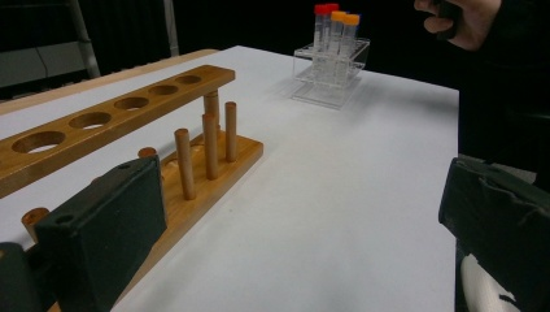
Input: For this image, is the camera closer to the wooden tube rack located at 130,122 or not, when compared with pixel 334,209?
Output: Yes
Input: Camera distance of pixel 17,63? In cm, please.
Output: 138.6 cm
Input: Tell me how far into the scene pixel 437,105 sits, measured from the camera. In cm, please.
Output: 44.9 cm
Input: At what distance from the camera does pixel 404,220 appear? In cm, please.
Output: 23.4 cm
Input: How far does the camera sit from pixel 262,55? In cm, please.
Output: 64.4 cm
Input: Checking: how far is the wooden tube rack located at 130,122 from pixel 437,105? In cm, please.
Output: 45.0 cm
